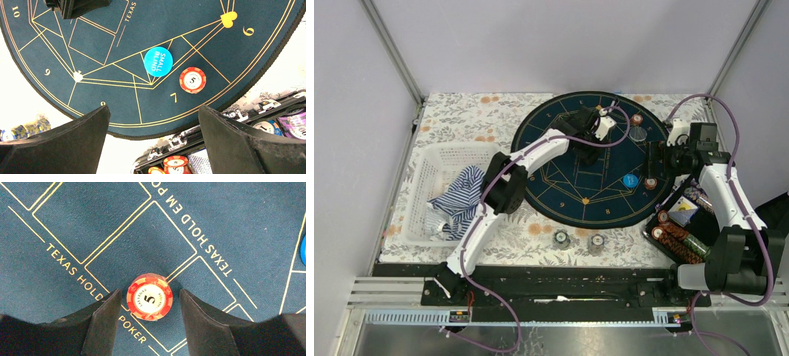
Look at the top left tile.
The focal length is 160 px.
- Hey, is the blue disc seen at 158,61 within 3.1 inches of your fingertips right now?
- nope
